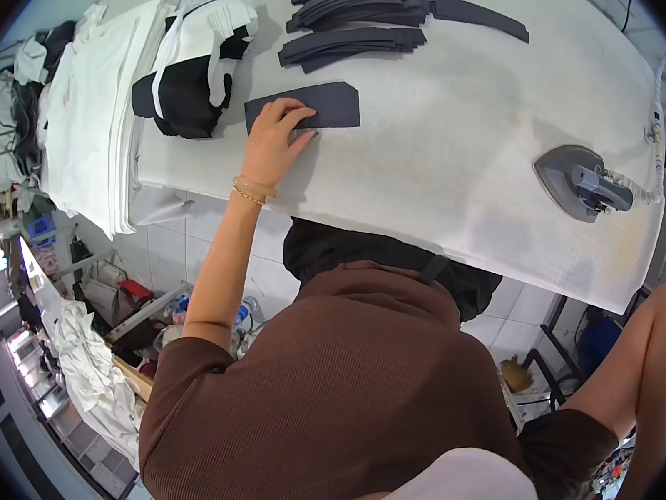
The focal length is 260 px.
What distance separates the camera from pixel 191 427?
0.127 m

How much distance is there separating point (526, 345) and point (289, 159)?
1.719m

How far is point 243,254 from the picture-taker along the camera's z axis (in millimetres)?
342

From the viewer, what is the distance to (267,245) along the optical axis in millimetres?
1267

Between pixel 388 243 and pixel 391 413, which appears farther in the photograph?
pixel 388 243

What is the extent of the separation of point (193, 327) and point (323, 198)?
27.7 cm

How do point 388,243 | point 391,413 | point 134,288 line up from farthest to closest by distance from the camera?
point 134,288, point 388,243, point 391,413

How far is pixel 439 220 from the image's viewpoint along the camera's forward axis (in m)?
0.371

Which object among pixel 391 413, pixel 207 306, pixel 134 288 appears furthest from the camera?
pixel 134 288

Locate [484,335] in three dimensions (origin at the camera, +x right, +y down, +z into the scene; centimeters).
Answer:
(87.1, 49.4, 122.2)

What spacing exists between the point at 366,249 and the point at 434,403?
0.271 metres

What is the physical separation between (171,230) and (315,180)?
1424mm

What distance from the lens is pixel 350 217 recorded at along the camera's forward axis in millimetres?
396

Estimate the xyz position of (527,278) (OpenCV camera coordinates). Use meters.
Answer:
(0.356, 0.053, 0.368)

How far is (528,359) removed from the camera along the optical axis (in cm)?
121.2

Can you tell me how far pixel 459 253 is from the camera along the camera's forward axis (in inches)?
15.03

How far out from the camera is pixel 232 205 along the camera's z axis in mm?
318

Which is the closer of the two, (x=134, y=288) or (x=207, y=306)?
(x=207, y=306)

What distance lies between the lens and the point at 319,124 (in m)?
0.348

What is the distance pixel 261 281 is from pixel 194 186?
984 mm

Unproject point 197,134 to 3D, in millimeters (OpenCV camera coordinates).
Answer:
(-234, -197, 362)

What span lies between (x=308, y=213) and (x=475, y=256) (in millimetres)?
286
